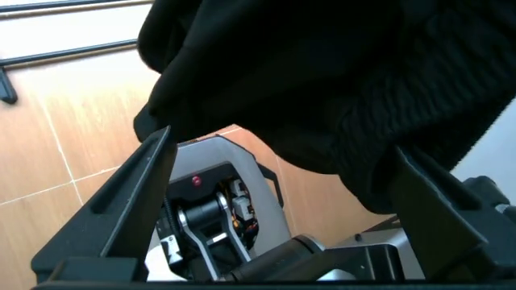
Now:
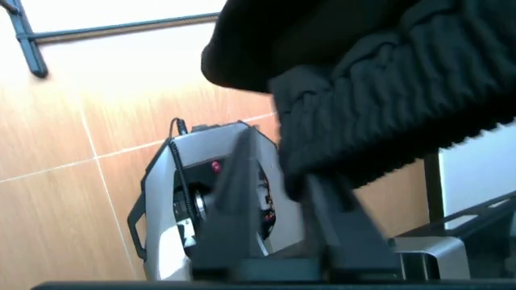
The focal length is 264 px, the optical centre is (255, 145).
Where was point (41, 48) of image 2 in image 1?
[10, 74]
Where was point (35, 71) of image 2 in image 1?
[3, 97]
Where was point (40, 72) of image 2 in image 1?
[9, 99]
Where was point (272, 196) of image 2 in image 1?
[253, 205]
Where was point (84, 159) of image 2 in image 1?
[60, 183]
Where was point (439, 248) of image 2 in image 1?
[397, 239]
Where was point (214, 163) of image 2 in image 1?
[194, 178]
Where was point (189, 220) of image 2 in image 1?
[172, 236]
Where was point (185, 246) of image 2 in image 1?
[170, 263]
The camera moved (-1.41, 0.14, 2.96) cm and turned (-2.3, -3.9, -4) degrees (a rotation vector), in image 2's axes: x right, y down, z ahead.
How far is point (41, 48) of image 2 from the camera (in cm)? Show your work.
Match in image 1: (10, 74)
Lens distortion: small
Corrected for the turn = (10, 74) rotated by (2.3, 3.9, 4) degrees = (44, 51)
Shift in x = 44 - 41 = 3 px, too small to triangulate
Estimated depth ~ 88.1 cm
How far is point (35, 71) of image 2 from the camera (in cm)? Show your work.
Match in image 1: (3, 97)
Lens distortion: small
Corrected for the turn = (3, 97) rotated by (2.3, 3.9, 4) degrees = (37, 73)
Shift in x = 37 - 35 = 2 px, too small to triangulate
Estimated depth ~ 85.6 cm
